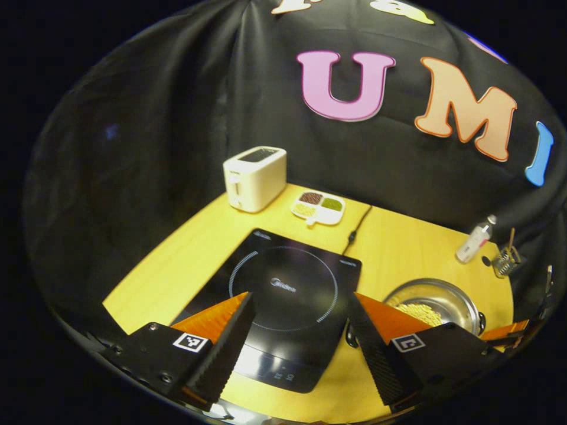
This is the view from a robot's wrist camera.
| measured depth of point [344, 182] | 667mm |
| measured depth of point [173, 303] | 305mm |
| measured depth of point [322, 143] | 615mm |
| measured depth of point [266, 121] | 641mm |
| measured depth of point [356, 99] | 455mm |
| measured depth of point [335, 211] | 574mm |
